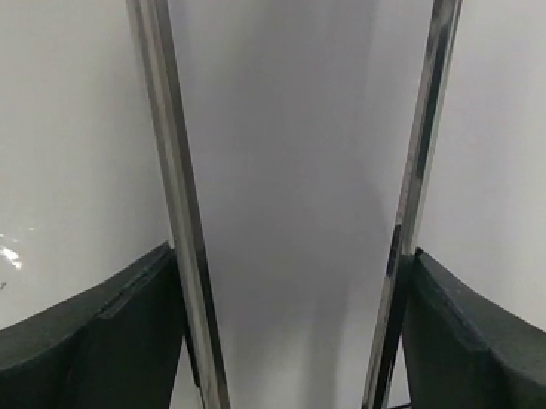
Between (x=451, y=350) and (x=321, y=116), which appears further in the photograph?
(x=321, y=116)

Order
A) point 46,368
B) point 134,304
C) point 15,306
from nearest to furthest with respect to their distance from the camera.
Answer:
point 46,368, point 134,304, point 15,306

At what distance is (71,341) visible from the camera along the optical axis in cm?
8.6

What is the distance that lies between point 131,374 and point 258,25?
90mm

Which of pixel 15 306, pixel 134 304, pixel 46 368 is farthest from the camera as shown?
pixel 15 306

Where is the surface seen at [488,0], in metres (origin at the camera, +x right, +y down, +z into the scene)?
(0.059, -0.056, 0.152)

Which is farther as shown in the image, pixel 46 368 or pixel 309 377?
pixel 309 377

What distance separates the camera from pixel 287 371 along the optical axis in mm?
161

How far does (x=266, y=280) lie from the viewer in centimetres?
15.8

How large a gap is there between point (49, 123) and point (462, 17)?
0.111 metres

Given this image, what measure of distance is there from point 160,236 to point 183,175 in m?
0.017

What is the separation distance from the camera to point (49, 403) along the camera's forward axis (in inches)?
2.96

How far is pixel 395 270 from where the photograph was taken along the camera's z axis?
0.511 feet

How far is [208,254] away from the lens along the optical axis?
15.5 centimetres

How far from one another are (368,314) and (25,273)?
0.090m

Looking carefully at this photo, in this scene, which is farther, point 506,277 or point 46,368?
point 506,277

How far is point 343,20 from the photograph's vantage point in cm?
15.0

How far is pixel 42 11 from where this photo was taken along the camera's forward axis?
14.1cm

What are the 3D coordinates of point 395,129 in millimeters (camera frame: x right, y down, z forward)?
(34, -20, 156)

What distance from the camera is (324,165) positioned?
0.511 ft

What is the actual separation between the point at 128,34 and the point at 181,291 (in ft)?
0.211

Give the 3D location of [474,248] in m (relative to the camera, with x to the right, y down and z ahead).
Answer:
(0.057, 0.012, 0.161)
